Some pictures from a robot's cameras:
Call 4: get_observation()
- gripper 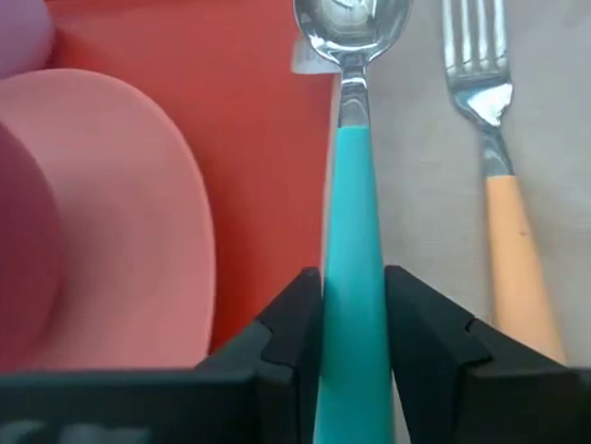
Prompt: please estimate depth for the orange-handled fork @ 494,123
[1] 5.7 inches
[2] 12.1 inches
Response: 1

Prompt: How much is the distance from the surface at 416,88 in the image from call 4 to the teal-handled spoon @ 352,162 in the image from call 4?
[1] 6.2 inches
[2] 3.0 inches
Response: 2

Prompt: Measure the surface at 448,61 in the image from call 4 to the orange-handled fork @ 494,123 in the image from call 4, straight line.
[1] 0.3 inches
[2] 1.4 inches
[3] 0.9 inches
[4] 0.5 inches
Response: 2

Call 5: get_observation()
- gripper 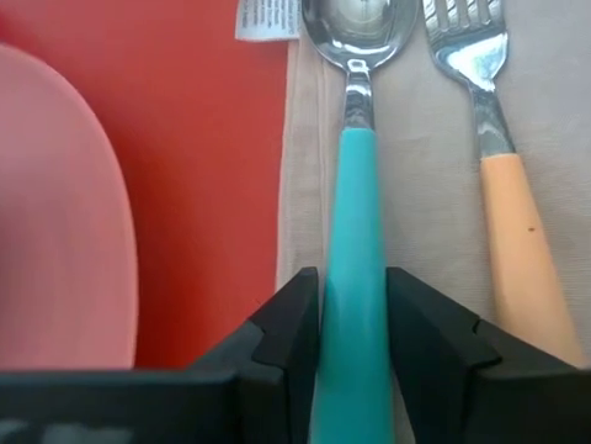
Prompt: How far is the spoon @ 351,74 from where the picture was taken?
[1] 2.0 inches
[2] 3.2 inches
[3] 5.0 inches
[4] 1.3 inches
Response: 3

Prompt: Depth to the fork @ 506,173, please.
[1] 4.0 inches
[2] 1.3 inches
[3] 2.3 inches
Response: 1

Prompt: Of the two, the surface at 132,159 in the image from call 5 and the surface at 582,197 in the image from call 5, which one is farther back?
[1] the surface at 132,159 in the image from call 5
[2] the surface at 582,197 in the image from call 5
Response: 1

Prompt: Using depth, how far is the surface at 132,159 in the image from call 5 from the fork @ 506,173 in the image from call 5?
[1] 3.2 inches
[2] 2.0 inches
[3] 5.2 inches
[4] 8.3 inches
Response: 3

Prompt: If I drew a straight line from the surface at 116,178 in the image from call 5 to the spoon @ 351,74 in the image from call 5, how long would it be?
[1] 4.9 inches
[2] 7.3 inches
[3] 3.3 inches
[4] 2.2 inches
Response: 3

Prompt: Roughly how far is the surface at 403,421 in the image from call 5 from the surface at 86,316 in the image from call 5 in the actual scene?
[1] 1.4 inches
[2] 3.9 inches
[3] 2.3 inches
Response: 2

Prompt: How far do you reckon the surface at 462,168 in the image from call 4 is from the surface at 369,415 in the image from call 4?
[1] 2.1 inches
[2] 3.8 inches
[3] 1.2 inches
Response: 2

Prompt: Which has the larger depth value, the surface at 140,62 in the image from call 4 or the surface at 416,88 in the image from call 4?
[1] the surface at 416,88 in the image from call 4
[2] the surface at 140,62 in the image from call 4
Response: 2

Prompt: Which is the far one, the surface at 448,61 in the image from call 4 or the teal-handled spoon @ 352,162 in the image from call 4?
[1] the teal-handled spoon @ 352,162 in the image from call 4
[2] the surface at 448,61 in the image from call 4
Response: 2

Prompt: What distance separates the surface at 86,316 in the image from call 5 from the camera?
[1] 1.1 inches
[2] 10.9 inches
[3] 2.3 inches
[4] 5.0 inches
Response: 4

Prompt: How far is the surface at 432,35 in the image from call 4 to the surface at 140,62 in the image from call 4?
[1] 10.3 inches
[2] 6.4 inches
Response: 2

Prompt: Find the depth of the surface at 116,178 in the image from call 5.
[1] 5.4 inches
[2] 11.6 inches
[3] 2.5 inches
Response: 1

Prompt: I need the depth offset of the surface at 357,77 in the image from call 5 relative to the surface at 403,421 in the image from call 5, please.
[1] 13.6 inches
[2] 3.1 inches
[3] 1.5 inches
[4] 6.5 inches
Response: 3

